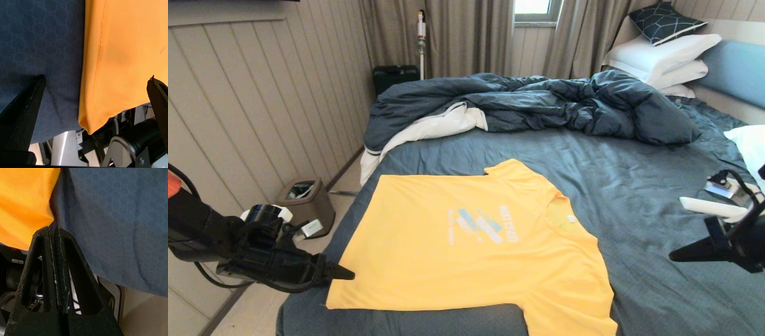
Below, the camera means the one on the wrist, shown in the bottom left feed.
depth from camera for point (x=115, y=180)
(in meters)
~0.237 meters
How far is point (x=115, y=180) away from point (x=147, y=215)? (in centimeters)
~4.2 centimeters
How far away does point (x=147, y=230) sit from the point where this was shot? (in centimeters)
~24.8 centimeters
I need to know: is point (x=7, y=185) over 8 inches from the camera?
Yes
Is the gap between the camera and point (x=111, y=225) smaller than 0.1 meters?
No
